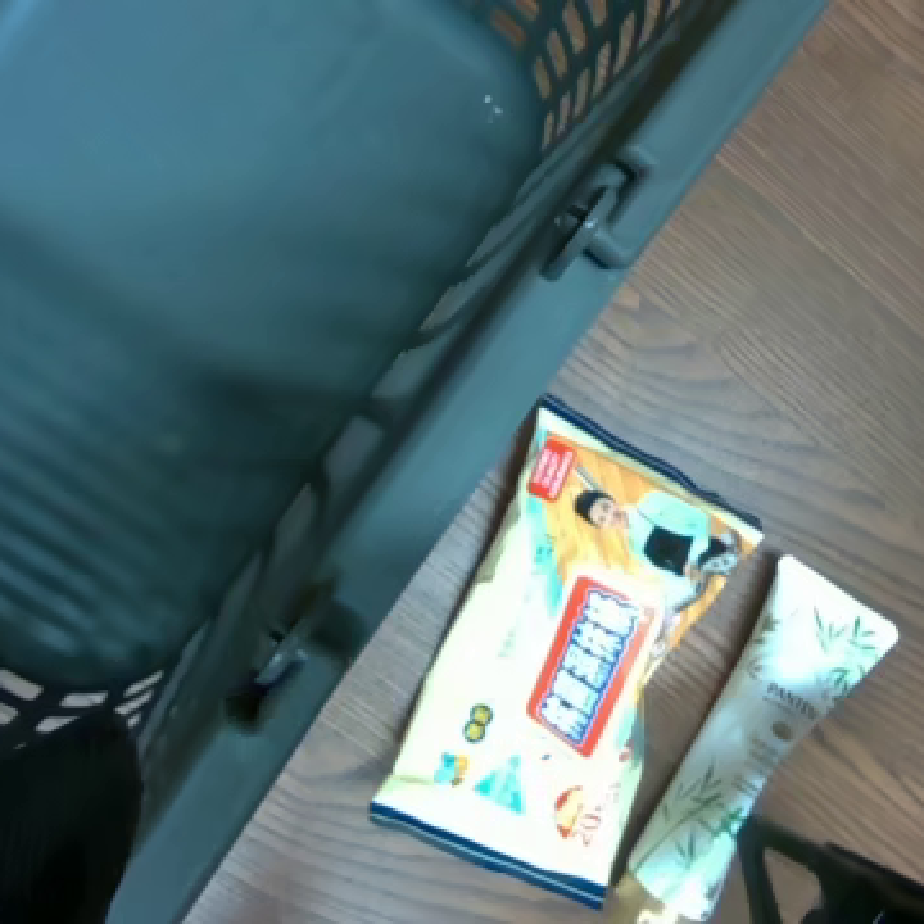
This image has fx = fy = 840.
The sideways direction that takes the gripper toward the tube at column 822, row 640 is right.
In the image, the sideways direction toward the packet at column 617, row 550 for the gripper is right.
